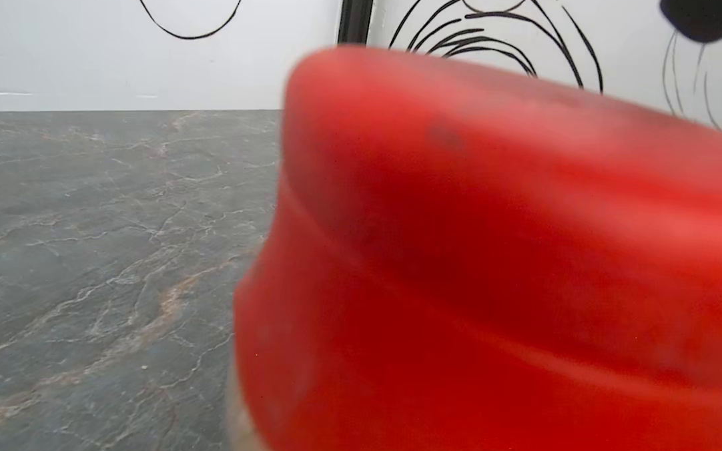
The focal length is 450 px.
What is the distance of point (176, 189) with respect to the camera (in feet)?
1.06

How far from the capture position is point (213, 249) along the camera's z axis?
26.4 centimetres

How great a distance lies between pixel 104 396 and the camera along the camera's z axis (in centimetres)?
16.8

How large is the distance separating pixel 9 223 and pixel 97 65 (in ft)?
0.86

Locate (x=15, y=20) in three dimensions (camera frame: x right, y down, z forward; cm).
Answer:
(-29.2, -16.4, 41.4)

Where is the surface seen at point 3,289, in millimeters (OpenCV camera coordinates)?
(-154, 26, 209)

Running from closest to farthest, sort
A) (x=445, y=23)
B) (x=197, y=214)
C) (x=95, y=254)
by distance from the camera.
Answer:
(x=95, y=254)
(x=197, y=214)
(x=445, y=23)

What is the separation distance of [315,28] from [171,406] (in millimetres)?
533

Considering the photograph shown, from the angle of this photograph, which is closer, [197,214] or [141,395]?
[141,395]

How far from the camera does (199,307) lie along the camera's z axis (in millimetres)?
219

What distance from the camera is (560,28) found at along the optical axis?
17.49 inches

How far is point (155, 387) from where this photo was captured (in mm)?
175

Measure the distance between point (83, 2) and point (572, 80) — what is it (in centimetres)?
47.2

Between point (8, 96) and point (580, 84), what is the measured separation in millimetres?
532

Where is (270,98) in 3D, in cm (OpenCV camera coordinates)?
(-11.4, -15.4, 59.8)

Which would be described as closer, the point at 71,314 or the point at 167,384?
the point at 167,384

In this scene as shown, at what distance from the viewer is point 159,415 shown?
0.538 ft

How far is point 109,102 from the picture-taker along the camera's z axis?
1.570 ft

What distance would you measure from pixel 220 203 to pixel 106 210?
6.6cm

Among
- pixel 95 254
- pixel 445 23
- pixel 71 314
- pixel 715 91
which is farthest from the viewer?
pixel 445 23

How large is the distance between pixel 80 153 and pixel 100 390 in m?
0.24

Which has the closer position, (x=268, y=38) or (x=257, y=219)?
(x=257, y=219)

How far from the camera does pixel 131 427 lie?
15.9cm
